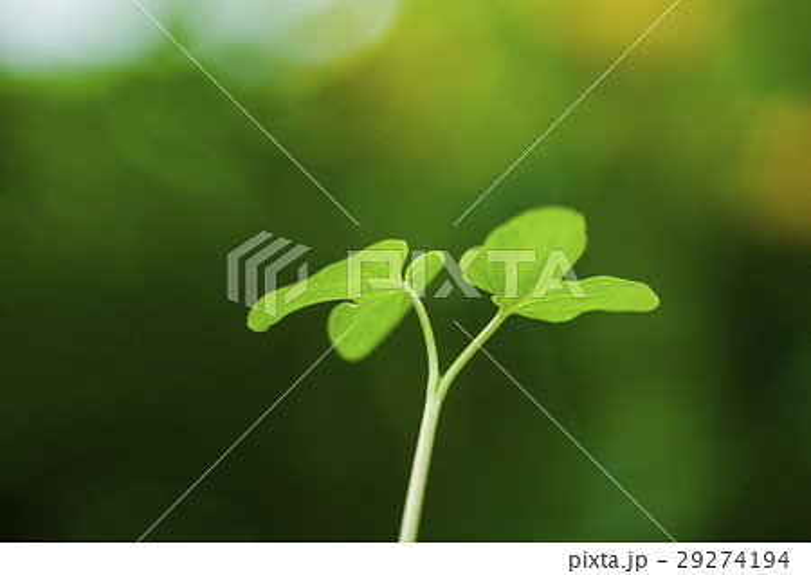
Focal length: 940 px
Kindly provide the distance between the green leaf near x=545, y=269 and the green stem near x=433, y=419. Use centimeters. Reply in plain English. distance from the green leaf near x=545, y=269 to the green stem near x=433, y=419 is roughly 2.5 cm
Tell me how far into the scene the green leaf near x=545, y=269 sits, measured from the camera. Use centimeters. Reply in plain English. The depth of the green leaf near x=545, y=269 is 12.1 cm.
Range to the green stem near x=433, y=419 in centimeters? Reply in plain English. The photo places the green stem near x=433, y=419 at a depth of 11.3 cm.
